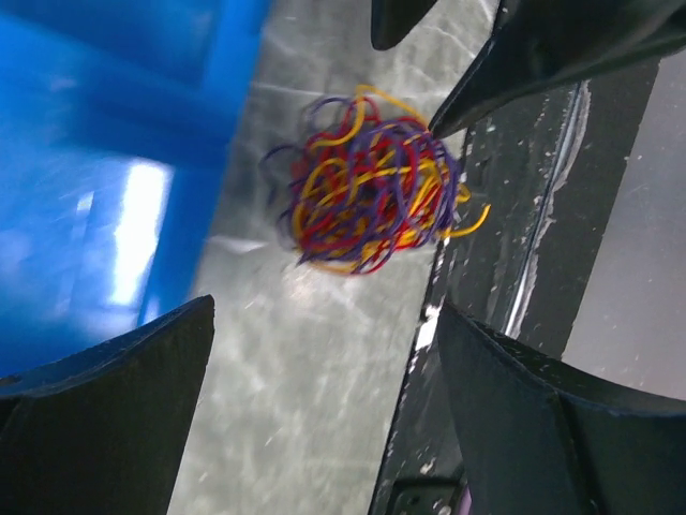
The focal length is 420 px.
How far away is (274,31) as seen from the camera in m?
0.198

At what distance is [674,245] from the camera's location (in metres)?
0.302

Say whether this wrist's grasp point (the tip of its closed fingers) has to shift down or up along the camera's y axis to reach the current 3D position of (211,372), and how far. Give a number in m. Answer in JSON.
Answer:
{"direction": "down", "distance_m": 0.046}

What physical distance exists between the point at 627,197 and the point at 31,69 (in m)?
0.319

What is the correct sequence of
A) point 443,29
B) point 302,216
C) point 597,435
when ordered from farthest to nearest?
point 443,29, point 302,216, point 597,435

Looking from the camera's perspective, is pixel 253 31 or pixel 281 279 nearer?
pixel 253 31

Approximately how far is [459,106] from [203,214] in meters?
0.099

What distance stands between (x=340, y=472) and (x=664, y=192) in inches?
11.53

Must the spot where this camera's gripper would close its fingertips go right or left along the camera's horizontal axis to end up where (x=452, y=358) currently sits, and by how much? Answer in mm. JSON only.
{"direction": "right", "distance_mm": 40}

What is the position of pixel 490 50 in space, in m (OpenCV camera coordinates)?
(0.038, -0.053, 0.105)

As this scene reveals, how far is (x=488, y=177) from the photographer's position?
9.82 inches

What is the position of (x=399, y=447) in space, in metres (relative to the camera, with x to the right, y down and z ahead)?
(0.040, 0.130, 0.289)

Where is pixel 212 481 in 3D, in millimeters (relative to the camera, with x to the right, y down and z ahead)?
(-80, 137, 258)

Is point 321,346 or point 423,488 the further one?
point 423,488

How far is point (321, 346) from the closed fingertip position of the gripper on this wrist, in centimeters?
10.8

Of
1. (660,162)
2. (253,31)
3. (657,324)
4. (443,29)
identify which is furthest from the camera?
(657,324)

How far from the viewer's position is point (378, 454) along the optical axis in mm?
287

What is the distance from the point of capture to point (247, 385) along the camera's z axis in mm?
246

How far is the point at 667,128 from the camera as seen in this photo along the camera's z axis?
27.0 centimetres

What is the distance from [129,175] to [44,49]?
0.385 ft

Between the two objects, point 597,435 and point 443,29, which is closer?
point 597,435

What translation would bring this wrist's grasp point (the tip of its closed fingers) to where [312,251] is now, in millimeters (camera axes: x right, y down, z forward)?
(-7, -22, 44)

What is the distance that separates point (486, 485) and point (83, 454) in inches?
3.40

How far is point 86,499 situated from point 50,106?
8.1cm

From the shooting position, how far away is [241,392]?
9.69 inches

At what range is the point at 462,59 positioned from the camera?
0.741 ft

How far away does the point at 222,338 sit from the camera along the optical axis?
0.767 feet
